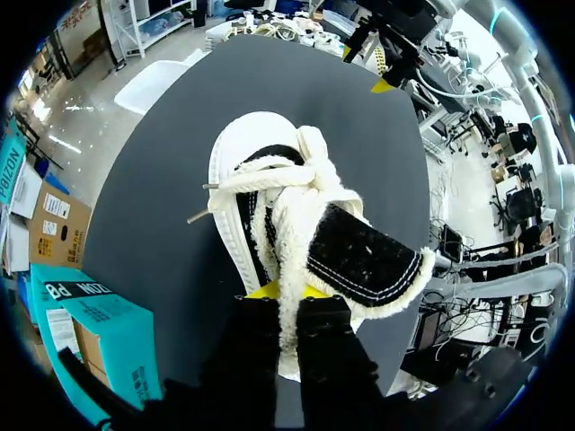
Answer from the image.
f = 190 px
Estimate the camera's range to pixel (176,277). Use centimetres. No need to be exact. 24 cm or so.
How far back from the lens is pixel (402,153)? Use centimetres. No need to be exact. The camera is 39 cm from pixel (402,153).
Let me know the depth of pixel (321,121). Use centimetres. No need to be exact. It's 36 cm away.
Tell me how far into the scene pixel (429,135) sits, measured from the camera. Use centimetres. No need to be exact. Approximately 128 cm.
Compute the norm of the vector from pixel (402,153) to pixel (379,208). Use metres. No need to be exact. roughly 0.18 m
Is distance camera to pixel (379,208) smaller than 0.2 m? no
